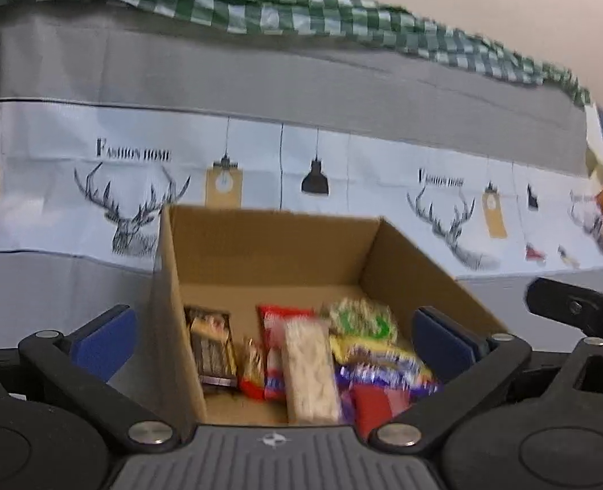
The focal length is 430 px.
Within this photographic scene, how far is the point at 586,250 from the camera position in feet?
3.180

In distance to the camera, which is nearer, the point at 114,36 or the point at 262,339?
the point at 262,339

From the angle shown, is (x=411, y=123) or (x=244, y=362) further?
(x=411, y=123)

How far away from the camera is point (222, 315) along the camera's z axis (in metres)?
0.430

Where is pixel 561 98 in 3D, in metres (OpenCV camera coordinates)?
(0.777, -0.411, 1.027)

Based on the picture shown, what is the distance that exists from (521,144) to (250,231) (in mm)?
829

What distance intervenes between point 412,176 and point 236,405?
0.612m

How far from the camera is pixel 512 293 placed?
0.734 metres

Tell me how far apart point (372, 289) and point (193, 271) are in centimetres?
23.0

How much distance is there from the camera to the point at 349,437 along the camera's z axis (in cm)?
6.4

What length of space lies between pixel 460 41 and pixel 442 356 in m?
0.918

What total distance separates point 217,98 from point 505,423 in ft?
2.196

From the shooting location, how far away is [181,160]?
65.1 cm

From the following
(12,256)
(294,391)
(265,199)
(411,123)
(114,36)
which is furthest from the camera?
(411,123)

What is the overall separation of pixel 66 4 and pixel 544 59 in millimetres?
1216

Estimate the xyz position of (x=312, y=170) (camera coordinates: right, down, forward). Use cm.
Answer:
(2.0, -13.0, 73.9)

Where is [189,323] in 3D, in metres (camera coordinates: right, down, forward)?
(-0.109, 0.078, 0.401)

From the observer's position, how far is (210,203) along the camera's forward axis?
674 millimetres

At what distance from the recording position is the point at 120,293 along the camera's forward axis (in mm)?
457

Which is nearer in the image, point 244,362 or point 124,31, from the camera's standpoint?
point 244,362

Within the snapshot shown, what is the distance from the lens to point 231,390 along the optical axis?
367 mm

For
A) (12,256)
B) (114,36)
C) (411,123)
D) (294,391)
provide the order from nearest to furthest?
(294,391), (12,256), (114,36), (411,123)

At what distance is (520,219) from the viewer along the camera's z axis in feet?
3.039
